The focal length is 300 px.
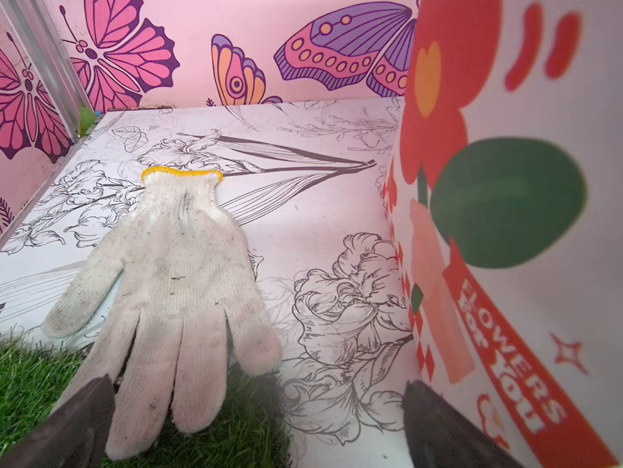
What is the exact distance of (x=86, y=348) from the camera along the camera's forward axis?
0.169 m

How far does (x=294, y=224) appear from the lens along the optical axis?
0.830 ft

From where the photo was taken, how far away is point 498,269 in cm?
10.1

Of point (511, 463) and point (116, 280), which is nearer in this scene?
point (511, 463)

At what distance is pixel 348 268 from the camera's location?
0.747 feet

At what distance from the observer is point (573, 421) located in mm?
88

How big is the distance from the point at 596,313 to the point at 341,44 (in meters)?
0.392

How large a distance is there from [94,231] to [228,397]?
0.187 m

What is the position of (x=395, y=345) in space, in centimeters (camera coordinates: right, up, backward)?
(4.8, -6.3, -19.4)

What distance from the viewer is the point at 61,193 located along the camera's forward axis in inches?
10.29

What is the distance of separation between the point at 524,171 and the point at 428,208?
63mm

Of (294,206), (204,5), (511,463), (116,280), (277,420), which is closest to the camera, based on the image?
(511,463)

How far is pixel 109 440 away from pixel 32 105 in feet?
1.342

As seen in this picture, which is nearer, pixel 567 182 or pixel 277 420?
pixel 567 182

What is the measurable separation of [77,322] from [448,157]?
0.745 ft

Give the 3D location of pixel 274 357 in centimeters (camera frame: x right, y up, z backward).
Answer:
(-2.2, -6.4, -16.5)

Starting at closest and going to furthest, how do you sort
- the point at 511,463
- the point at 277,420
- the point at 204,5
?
the point at 511,463 → the point at 277,420 → the point at 204,5

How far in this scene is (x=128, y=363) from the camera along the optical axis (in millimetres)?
154

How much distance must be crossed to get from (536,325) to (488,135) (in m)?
0.049

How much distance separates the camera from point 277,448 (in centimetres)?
14.7

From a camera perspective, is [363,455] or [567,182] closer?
[567,182]

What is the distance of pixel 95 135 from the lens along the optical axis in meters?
0.330

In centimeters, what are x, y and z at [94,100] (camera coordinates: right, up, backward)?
(-32.2, 18.6, -38.6)
